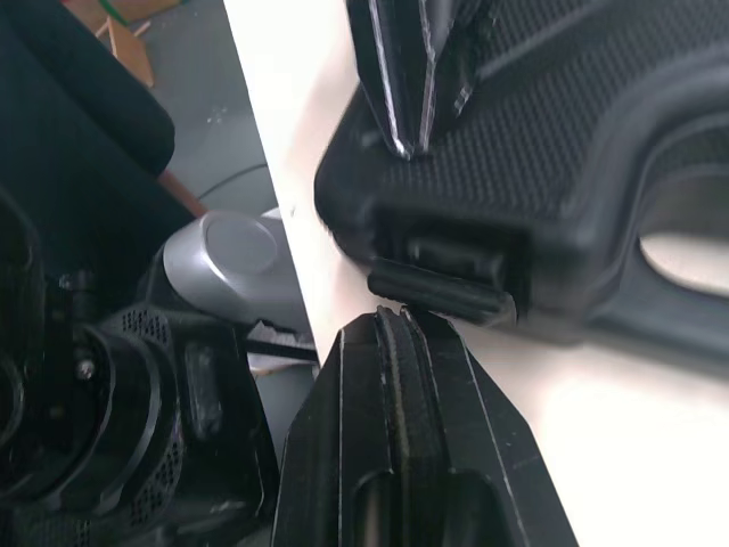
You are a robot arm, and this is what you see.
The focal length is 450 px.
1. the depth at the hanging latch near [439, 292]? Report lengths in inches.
3 in
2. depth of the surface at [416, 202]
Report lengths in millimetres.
80 mm
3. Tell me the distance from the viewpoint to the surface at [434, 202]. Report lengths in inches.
3 in
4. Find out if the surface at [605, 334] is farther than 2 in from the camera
yes
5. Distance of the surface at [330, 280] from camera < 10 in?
yes
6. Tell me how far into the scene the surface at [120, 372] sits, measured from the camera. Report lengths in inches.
8 in
